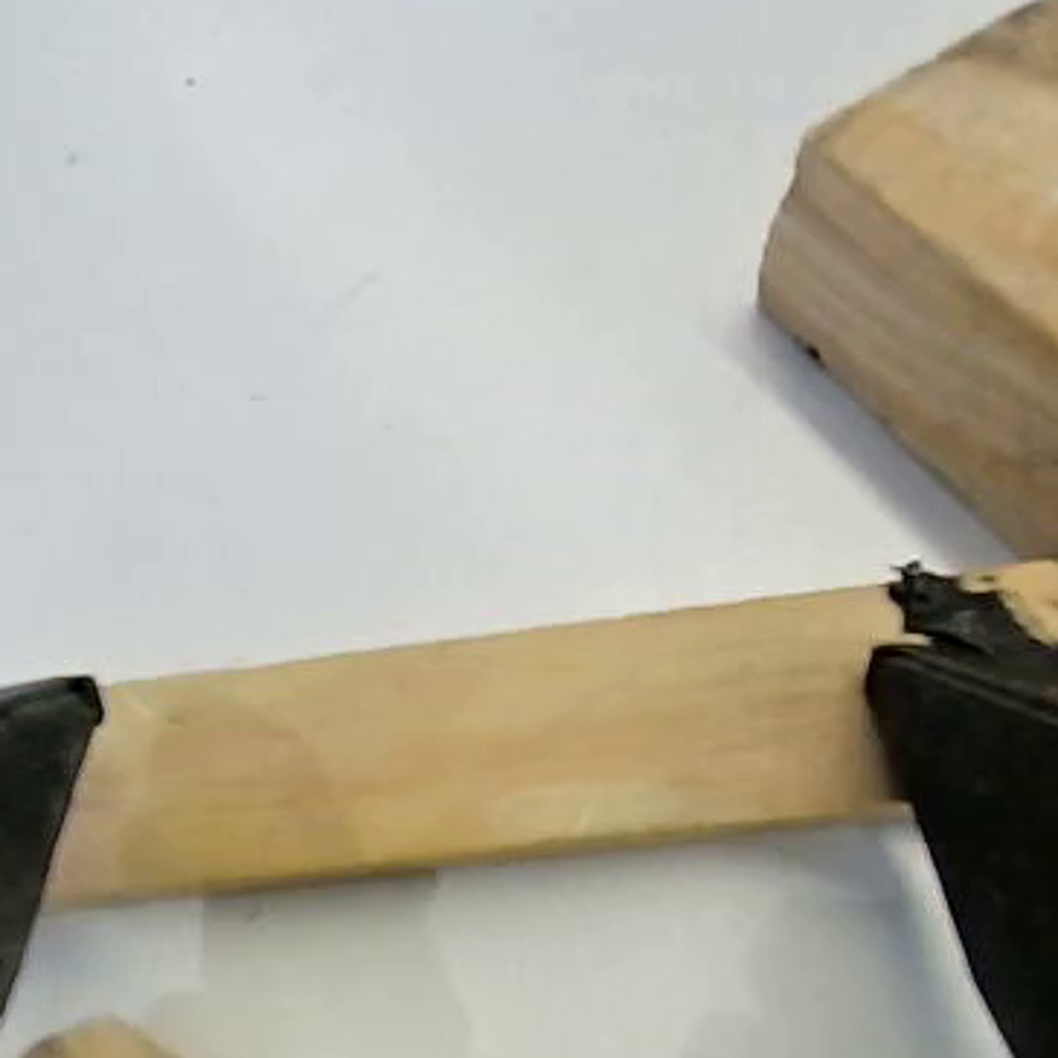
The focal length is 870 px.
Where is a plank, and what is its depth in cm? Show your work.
Pixel: (684, 725)
Edges: (460, 642), (486, 858)
Size in pixels = sqrt((486 - 460)**2 + (858 - 642)**2) = 218 px
Real size ~ 2.7 cm
Distance = focal length * real size / size in pixels = 870 * 2.7 / 218 = 10.8 cm
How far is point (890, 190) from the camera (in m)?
0.11
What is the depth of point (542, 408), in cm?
13.7
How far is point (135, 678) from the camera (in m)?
0.13
